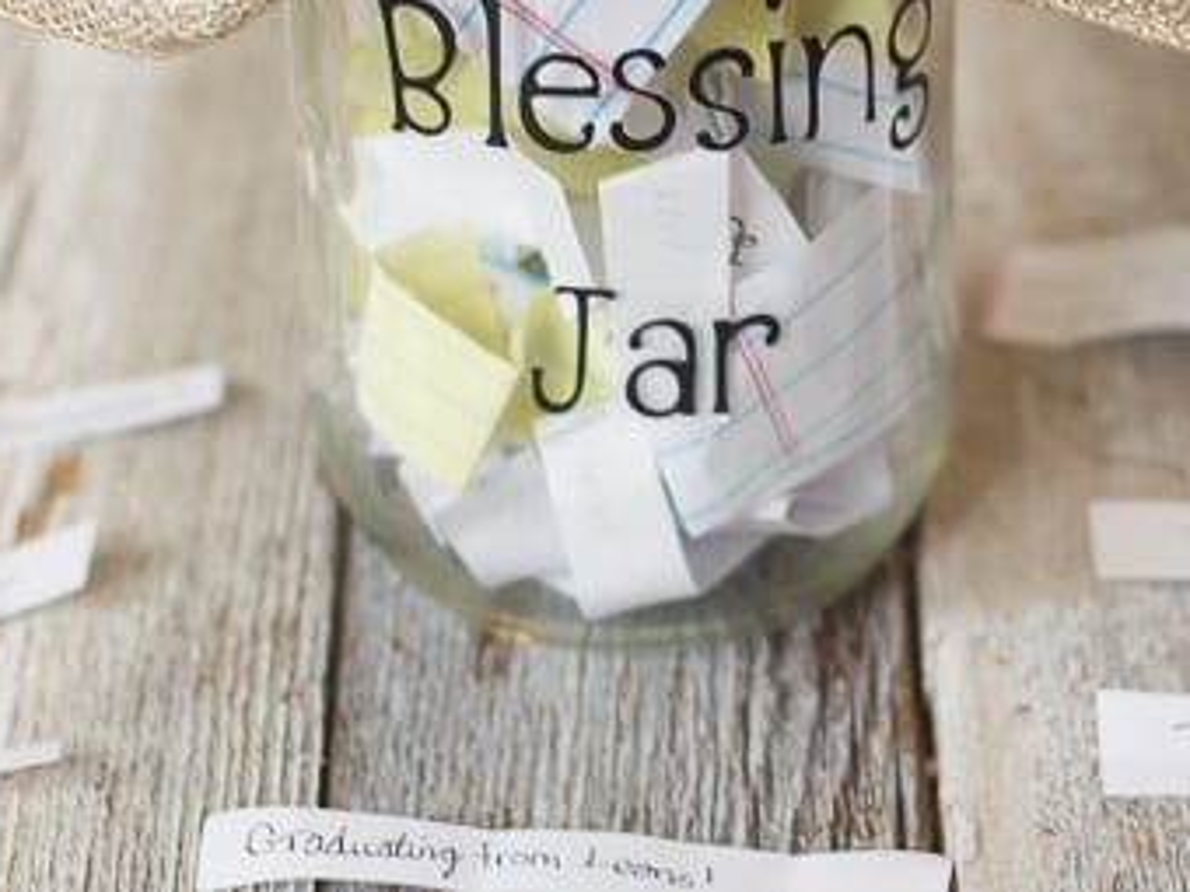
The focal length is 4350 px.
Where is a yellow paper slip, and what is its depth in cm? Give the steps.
Position in the image: (428, 379)
Edges: (383, 264), (467, 480)
Apparent span = √((467 − 383)² + (480 − 264)²) = 232 px
True span ≈ 3.6 cm
Distance from the camera = focal length × true span / apparent span = 4350 × 3.6 / 232 = 67.5 cm
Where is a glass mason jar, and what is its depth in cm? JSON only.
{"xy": [628, 131], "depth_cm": 64.6}
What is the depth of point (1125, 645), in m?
0.698
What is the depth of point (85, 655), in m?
0.697
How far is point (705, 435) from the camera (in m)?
0.668
